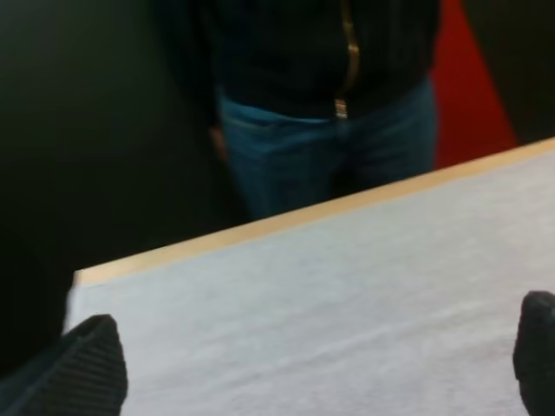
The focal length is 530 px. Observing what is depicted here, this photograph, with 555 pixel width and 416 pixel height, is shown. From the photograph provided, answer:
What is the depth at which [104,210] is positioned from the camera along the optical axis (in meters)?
1.149

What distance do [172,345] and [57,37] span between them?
647mm

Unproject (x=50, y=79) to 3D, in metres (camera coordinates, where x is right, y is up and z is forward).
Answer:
(-0.452, 0.263, 1.011)

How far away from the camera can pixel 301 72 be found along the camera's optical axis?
800 mm

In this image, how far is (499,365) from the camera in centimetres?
55.3

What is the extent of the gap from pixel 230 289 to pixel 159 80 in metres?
0.509

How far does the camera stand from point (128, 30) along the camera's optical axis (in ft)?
3.252

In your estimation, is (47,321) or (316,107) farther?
(47,321)

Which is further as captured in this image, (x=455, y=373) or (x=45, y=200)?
(x=45, y=200)

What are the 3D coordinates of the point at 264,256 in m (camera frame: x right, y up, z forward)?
(-0.035, -0.058, 0.786)

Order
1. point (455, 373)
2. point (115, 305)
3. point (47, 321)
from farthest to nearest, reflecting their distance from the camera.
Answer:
point (47, 321)
point (115, 305)
point (455, 373)

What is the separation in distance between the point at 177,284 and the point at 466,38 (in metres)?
0.716

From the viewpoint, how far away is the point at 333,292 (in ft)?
2.286

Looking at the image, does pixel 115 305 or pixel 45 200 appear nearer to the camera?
pixel 115 305

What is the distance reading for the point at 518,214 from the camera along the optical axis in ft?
2.473

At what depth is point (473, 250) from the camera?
28.02 inches

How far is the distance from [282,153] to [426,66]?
272 mm

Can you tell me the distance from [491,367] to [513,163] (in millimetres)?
419

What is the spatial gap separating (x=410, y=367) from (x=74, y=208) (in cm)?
83.8

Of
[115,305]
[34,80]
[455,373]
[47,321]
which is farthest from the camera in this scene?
[47,321]

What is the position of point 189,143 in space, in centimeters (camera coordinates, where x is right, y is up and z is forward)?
(-20.8, 15.5, 110.7)

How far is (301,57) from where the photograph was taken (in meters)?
0.782

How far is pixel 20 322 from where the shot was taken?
126.0 centimetres
